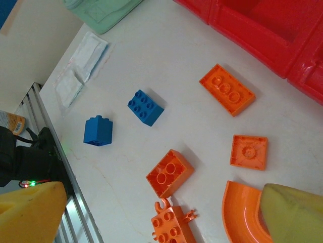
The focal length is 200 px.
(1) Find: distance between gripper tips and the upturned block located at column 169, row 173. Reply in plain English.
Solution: The upturned block located at column 169, row 173 is 13.4 cm away.
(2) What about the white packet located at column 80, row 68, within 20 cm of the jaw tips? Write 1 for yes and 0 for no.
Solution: 0
